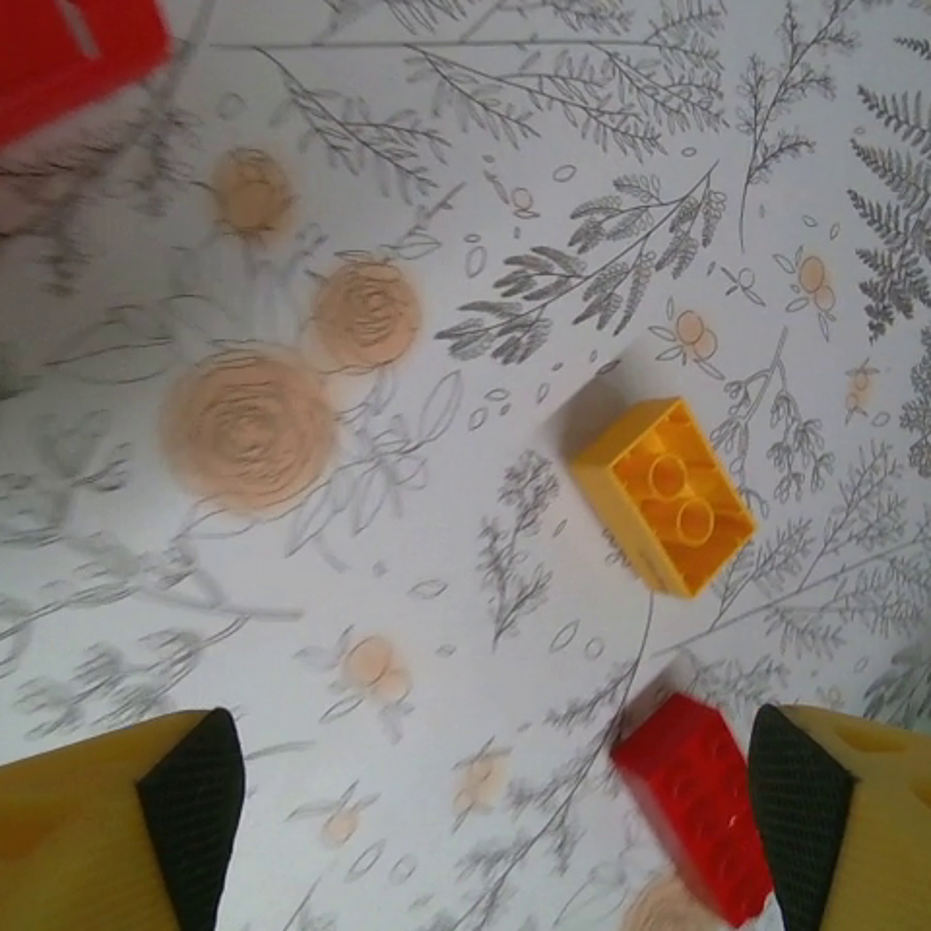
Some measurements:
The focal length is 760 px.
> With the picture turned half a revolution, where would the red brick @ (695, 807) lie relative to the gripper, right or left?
left
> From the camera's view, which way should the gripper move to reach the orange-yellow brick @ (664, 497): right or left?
right
